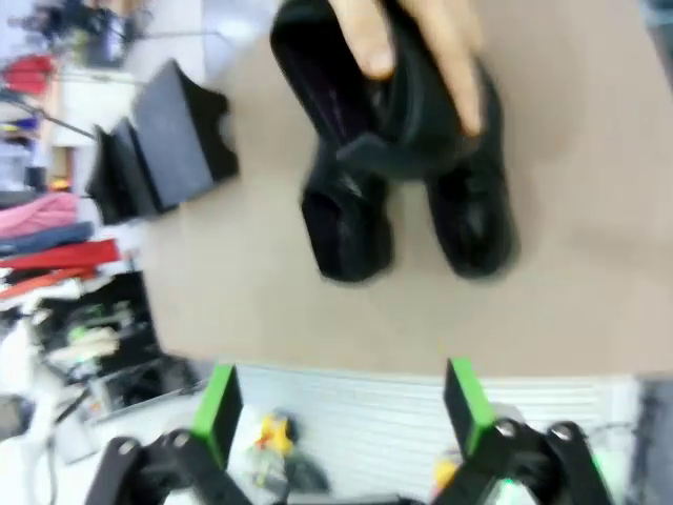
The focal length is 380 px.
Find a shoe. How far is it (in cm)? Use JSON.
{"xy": [342, 204], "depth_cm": 42.4}
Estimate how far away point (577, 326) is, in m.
0.349
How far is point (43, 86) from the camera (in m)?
2.519
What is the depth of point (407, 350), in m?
0.497
